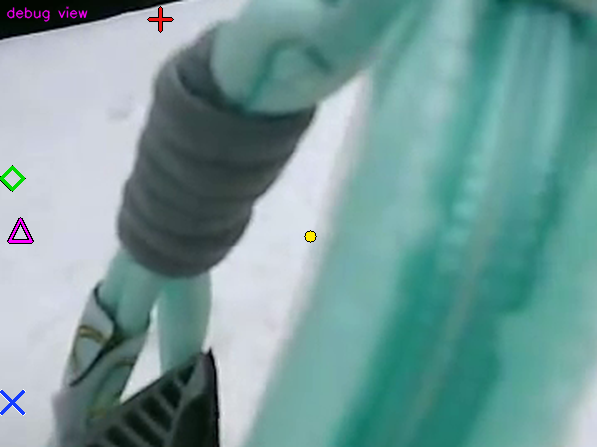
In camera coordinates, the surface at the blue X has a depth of 11.1 inches.
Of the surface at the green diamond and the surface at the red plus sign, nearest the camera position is the surface at the green diamond.
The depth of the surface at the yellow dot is 14.0 inches.
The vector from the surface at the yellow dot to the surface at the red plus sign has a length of 9.1 inches.
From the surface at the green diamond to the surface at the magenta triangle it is 1.6 inches.
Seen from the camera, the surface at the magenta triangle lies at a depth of 13.9 inches.
